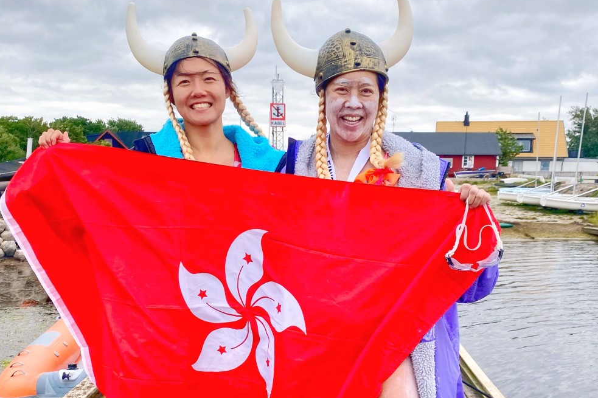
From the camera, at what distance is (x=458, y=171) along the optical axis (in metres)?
44.0

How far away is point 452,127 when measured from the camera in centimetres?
5240

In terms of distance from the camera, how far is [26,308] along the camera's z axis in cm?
915

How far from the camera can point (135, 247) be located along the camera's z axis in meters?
2.37

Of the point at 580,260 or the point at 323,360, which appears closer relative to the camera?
the point at 323,360

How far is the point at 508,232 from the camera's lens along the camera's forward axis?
17.9 metres

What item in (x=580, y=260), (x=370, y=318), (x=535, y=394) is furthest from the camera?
(x=580, y=260)

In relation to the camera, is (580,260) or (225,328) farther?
(580,260)

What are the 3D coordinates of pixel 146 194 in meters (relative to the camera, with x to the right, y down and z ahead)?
(-0.80, -0.03, 2.41)

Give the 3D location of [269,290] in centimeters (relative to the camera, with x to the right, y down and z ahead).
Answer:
(-15, 45, 228)

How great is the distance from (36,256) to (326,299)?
159cm

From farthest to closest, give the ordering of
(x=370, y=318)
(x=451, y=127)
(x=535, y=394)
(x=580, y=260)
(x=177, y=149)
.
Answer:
(x=451, y=127) → (x=580, y=260) → (x=535, y=394) → (x=177, y=149) → (x=370, y=318)

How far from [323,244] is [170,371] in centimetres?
100

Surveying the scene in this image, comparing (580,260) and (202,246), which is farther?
(580,260)

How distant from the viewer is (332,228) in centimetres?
223

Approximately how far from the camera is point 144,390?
2248mm

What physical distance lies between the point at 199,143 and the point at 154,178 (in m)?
0.50

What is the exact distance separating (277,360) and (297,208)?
29.4 inches

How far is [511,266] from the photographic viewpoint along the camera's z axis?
1288cm

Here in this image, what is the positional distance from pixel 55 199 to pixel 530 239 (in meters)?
17.6

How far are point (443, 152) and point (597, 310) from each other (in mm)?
37162

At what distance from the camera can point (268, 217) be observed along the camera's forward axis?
2.32 meters

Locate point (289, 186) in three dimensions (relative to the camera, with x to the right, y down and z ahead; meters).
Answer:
(-0.05, -0.06, 2.29)
